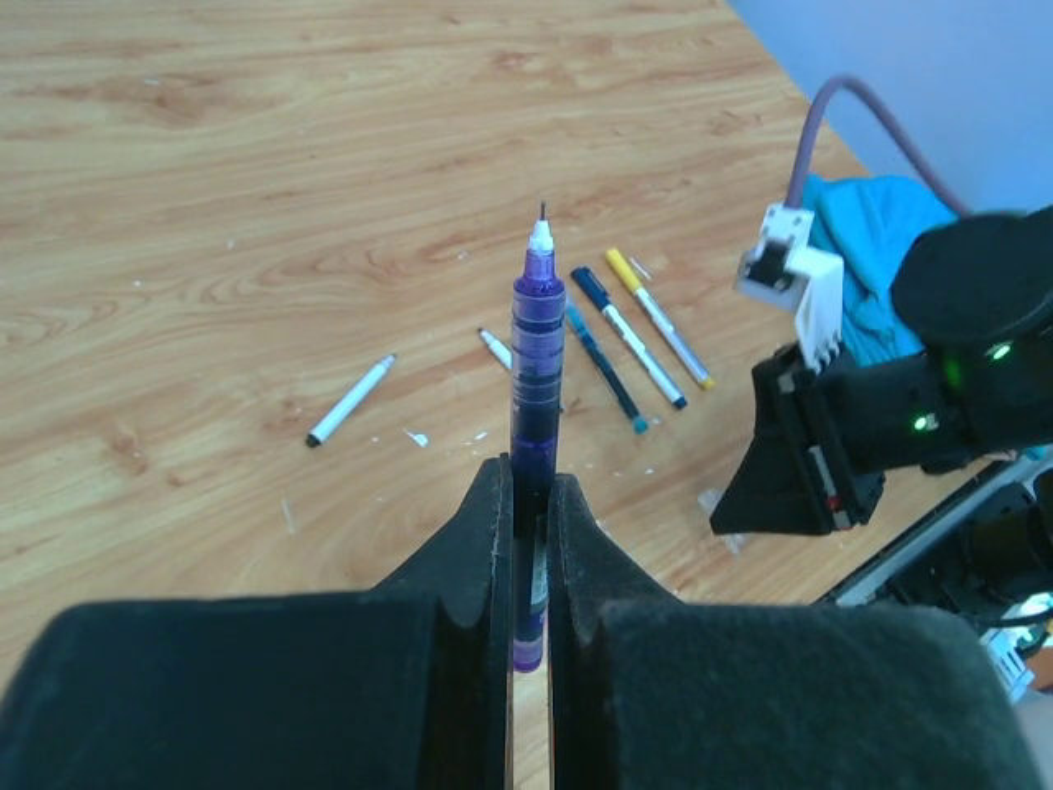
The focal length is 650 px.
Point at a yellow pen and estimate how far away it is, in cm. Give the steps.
Pixel: (616, 259)
Opposite edges: (608, 250), (710, 387)
Size in the image = sqrt((710 - 608)^2 + (387 - 250)^2) = 171 px
Actual size ≈ 14.2 cm
Depth = focal length * actual size / size in the image = 650 * 14.2 / 171 = 54.0 cm
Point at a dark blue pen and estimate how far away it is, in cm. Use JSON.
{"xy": [609, 369], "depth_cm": 48.6}
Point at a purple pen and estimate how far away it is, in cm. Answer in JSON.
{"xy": [538, 295], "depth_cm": 10.8}
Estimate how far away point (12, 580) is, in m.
0.322
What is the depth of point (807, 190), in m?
0.641
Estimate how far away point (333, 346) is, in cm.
43.4
